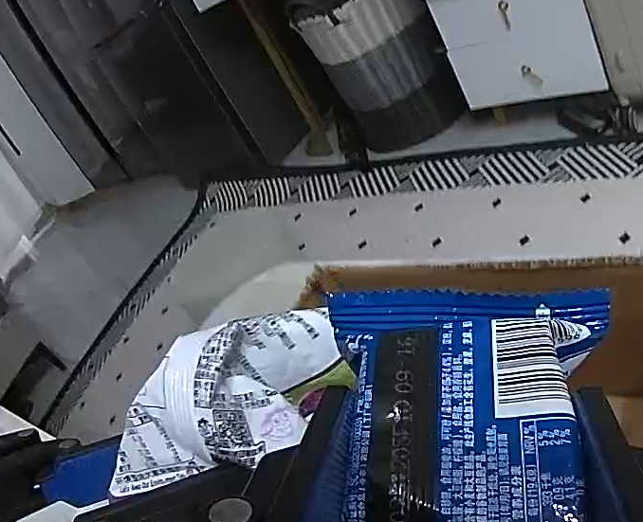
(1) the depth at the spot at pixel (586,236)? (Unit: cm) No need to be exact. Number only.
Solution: 99
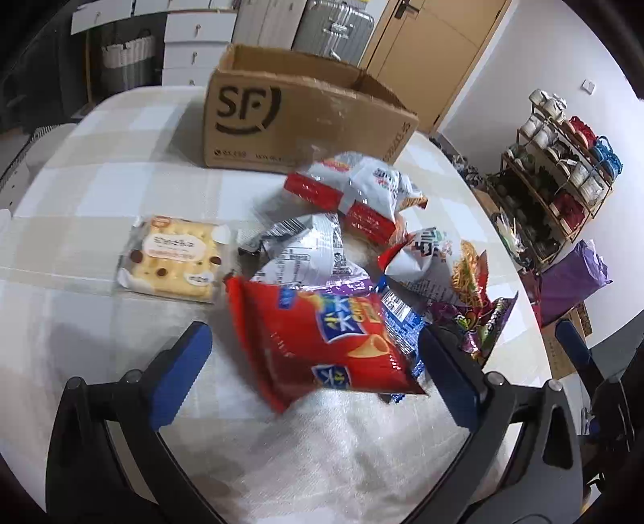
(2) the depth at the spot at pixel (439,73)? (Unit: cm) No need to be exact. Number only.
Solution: 150
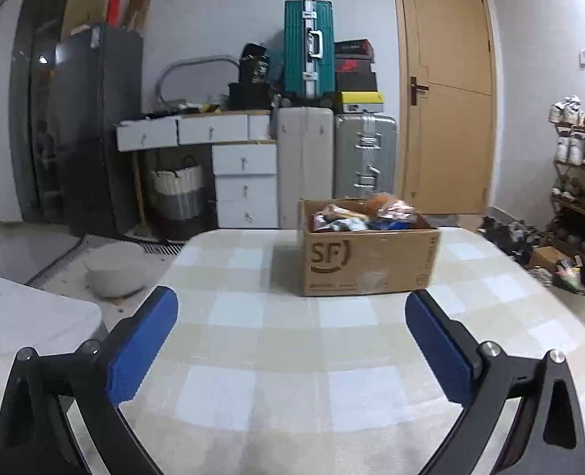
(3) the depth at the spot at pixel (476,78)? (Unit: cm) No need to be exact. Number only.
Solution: 165
